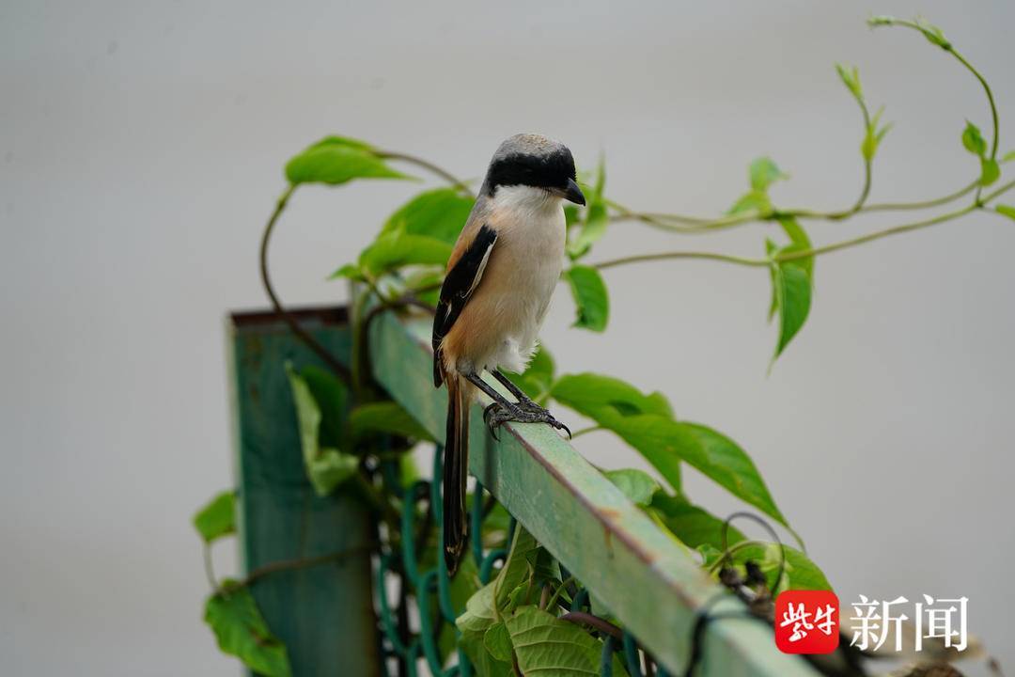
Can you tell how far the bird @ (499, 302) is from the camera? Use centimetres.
approx. 91.1 cm
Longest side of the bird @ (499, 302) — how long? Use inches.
approx. 9.0 in
